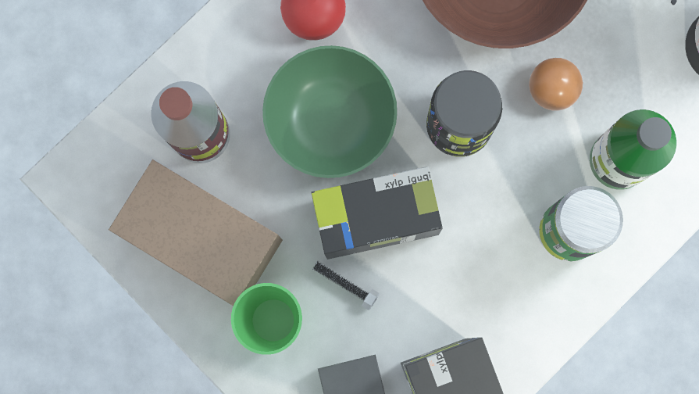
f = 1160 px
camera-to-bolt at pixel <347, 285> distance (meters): 1.24
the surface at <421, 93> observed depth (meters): 1.28
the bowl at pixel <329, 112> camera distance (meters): 1.27
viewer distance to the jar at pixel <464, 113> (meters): 1.16
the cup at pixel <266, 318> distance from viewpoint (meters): 1.25
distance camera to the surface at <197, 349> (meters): 1.25
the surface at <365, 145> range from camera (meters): 1.26
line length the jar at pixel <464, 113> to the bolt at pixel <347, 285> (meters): 0.23
